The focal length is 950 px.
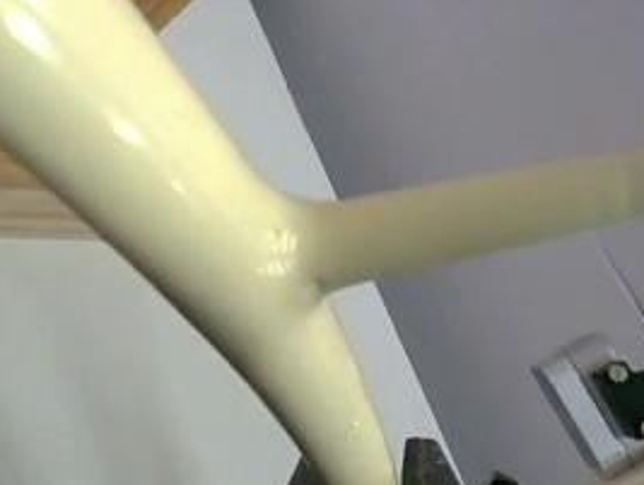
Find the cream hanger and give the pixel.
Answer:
(47, 56)

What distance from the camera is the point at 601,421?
0.889 feet

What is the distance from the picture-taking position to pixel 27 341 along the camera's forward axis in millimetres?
463

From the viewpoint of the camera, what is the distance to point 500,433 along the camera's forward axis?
75.4cm

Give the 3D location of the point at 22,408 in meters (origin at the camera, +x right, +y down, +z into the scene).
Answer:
(-0.139, 0.077, 0.440)

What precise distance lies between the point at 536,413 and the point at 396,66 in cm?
31.7

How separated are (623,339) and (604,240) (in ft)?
0.254

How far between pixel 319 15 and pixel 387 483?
80.6 centimetres

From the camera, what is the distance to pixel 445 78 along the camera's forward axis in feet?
2.612

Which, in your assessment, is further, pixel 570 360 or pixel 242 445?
pixel 242 445

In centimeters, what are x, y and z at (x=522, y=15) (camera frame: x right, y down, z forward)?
(15.9, -18.0, 75.9)

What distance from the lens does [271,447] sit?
552mm

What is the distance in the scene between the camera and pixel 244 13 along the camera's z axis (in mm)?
812

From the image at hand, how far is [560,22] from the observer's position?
742 millimetres

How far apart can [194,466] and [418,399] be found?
25.1 cm

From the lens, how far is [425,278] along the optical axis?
0.797 meters
